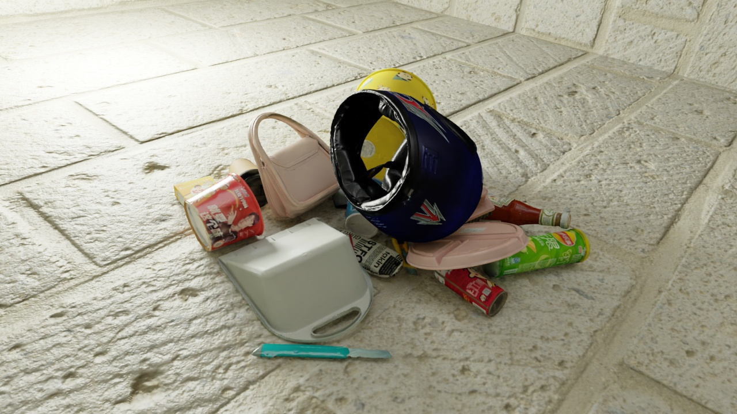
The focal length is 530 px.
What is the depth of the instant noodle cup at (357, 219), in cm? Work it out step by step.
Opposite edges: (347, 203), (377, 233)
Actual size across the line of sight ≈ 9.1 cm
Size in pixels = √((377 - 347)² + (233 - 203)²) = 42 px
Distance from the camera = focal length × actual size / size in pixels = 530 × 9.1 / 42 = 114.8 cm
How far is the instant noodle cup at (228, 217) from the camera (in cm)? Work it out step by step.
Opposite edges: (193, 231), (256, 198)
Actual size across the line of sight ≈ 13.8 cm
Size in pixels = √((256 - 193)² + (231 - 198)²) = 71 px
Distance from the camera = focal length × actual size / size in pixels = 530 × 13.8 / 71 = 103.0 cm
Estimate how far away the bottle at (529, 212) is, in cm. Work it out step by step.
Opposite edges: (483, 215), (569, 227)
Actual size across the line of sight ≈ 18.9 cm
Size in pixels = √((569 - 483)² + (227 - 215)²) = 87 px
Distance from the camera = focal length × actual size / size in pixels = 530 × 18.9 / 87 = 115.1 cm
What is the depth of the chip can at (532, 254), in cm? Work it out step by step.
Opposite edges: (483, 265), (590, 246)
Actual size across the line of sight ≈ 21.6 cm
Size in pixels = √((590 - 483)² + (265 - 246)²) = 109 px
Distance from the camera = focal length × actual size / size in pixels = 530 × 21.6 / 109 = 105.0 cm
